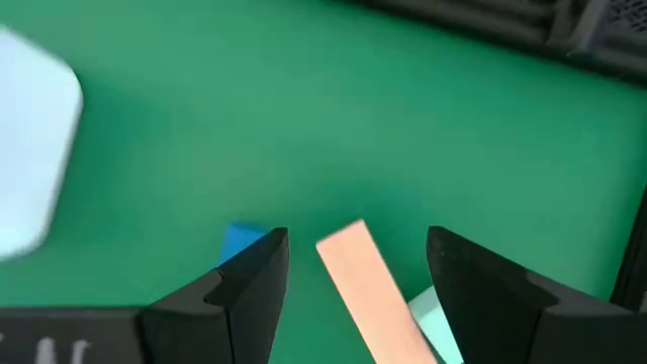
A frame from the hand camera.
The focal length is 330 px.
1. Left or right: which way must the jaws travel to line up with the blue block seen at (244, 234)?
Going by the photo, left.
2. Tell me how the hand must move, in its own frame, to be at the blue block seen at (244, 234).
Shift 5.6 cm to the left, 3.5 cm down and 6.6 cm forward.
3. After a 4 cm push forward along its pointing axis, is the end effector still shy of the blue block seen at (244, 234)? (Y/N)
Y
